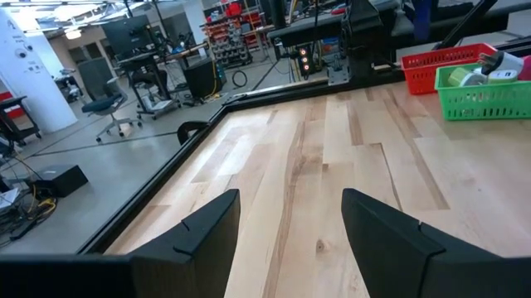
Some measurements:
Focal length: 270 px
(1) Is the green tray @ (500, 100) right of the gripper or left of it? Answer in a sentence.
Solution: Relative to the gripper, the green tray is on the right.
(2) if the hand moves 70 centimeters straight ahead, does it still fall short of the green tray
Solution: No
